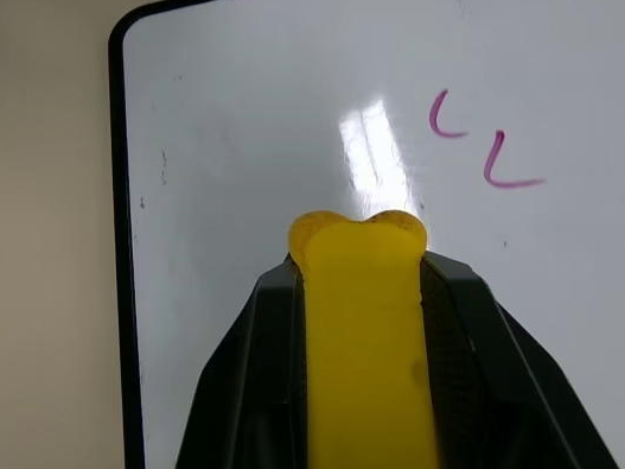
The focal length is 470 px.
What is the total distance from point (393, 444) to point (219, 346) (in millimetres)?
32

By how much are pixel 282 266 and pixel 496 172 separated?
0.244 ft

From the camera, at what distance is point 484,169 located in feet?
0.44

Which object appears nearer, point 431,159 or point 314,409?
point 314,409

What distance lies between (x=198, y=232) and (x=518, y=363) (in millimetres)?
99

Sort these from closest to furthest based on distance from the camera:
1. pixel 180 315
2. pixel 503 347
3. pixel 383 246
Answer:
pixel 503 347 < pixel 383 246 < pixel 180 315

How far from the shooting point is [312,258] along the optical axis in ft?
0.31

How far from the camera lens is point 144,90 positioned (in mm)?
152

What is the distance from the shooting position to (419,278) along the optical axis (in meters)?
0.09

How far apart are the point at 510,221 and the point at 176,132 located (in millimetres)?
104

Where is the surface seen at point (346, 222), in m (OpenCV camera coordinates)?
(0.007, -0.002, 0.098)

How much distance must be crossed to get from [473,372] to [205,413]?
37mm

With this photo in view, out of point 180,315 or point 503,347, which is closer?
point 503,347

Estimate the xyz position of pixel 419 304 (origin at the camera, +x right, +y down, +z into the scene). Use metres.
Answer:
(0.020, 0.013, 0.088)

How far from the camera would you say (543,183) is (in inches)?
5.19

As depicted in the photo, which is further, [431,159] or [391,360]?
[431,159]

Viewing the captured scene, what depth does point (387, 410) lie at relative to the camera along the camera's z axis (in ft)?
0.25

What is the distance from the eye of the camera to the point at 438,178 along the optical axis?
0.445ft

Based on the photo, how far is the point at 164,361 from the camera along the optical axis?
130mm

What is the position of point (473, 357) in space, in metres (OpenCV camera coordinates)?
(0.022, 0.017, 0.064)

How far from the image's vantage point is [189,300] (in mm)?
133

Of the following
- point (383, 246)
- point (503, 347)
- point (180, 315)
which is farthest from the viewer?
point (180, 315)

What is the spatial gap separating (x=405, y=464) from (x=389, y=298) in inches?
1.13
